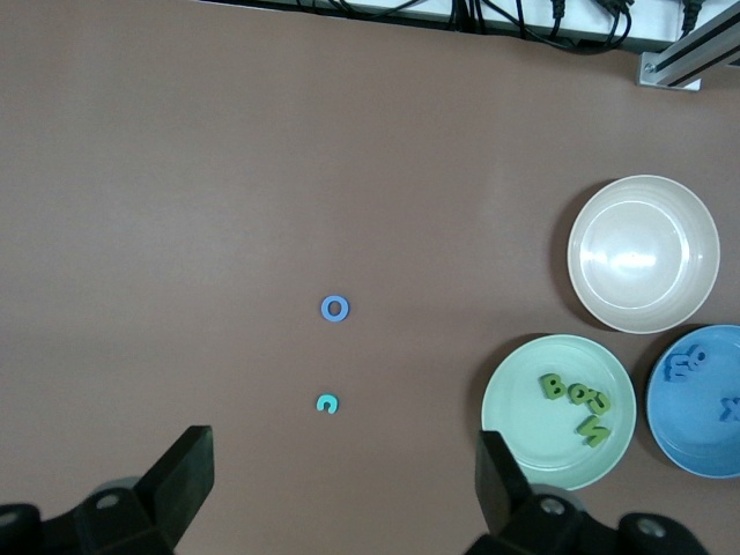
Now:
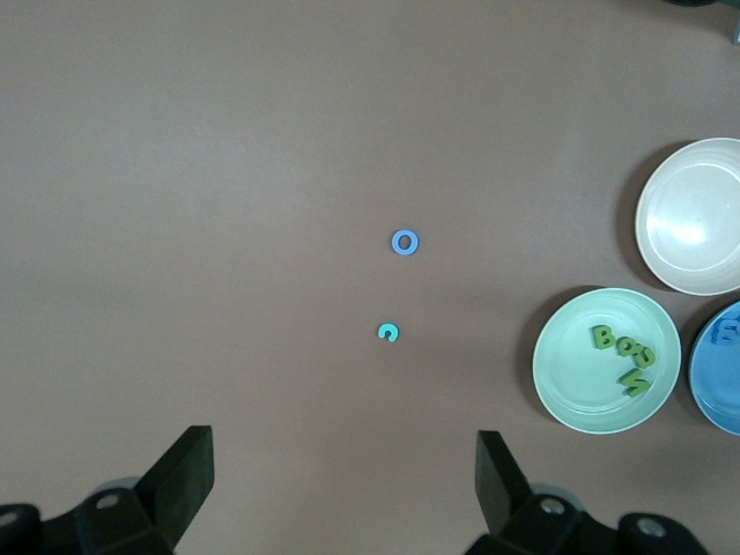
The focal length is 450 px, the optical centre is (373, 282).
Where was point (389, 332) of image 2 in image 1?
[328, 403]
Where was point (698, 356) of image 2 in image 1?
[654, 396]
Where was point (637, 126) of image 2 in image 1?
[557, 170]
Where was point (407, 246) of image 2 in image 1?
[338, 312]
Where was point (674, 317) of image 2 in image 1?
[623, 358]
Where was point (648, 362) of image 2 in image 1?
[603, 408]
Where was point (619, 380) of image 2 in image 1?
[576, 430]
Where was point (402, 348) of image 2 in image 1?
[344, 419]
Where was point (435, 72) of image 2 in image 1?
[348, 135]
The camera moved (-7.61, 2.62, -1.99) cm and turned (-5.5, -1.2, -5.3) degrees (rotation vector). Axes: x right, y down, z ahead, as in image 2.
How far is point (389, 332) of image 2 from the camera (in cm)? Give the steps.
Match in image 1: (328, 403)
Lens distortion: small
Corrected for the turn = (328, 403) rotated by (5.5, 1.2, 5.3) degrees = (330, 353)
Disparity in x = 330 - 389 = -59 px
Pixels from centre = 330 - 373 = -43 px
Depth = (focal length * move right - pixels from centre * move ahead) / disparity = (450 * (-7.61) - (-43) * (-1.99)) / (-59) = (-3424.5 - 85.57) / (-59) = -3510.07 / (-59) = 59.5 cm
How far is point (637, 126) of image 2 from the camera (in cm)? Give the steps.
Match in image 1: (557, 170)
Lens distortion: small
Corrected for the turn = (557, 170) rotated by (5.5, 1.2, 5.3) degrees = (585, 140)
Disparity in x = 585 - 637 = -52 px
Pixels from centre = 585 - 373 = 212 px
Depth = (focal length * move right - pixels from centre * move ahead) / disparity = (450 * (-7.61) - 212 * (-1.99)) / (-52) = (-3424.5 - (-421.88)) / (-52) = -3002.62 / (-52) = 57.7 cm
